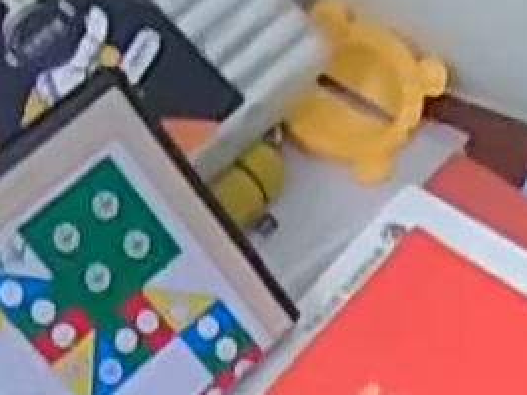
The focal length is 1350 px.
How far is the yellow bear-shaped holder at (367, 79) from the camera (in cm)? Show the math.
Endpoints: (309, 6), (449, 83)
Real size ≈ 6.5 cm
Apparent size = √((449 - 309)² + (83 - 6)²) = 160 px
Depth = focal length × real size / apparent size = 1350 × 6.5 / 160 = 54.8 cm
